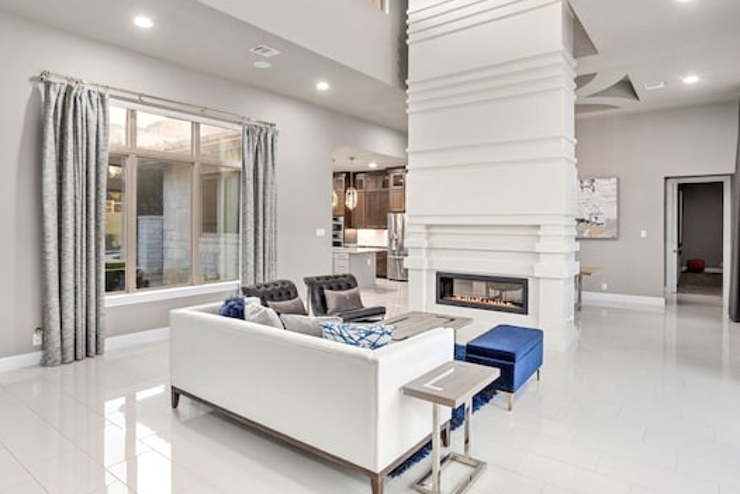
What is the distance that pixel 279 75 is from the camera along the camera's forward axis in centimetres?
599

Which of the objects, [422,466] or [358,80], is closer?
[422,466]

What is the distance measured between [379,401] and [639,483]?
1.51m

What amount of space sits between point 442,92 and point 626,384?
389 centimetres

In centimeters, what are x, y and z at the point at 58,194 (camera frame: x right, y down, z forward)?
(-306, -51, 462)

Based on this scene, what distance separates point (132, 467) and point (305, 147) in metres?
5.45

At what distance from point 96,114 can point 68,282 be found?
1727mm

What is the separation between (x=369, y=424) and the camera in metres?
2.29

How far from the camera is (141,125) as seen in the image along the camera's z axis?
5476mm

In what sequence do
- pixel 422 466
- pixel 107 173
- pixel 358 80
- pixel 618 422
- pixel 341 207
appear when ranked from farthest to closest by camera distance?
pixel 341 207 > pixel 358 80 > pixel 107 173 > pixel 618 422 > pixel 422 466

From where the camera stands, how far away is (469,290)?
5950mm

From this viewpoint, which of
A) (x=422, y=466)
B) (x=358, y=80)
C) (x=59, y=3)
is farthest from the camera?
(x=358, y=80)

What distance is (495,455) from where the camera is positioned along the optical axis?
2.80 meters

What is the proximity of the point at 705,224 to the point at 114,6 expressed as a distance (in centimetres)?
1452

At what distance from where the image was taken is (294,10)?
491 centimetres

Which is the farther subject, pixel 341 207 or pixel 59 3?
pixel 341 207

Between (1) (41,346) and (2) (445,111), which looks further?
(2) (445,111)

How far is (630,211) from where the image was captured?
26.8 feet

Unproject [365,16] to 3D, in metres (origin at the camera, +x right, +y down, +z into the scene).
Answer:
(-0.06, -2.94, 5.90)

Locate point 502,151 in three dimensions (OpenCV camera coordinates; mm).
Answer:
(1548, -1114, 5358)

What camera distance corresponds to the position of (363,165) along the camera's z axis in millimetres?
11309

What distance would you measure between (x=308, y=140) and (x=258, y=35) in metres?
2.64

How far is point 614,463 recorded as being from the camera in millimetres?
2683
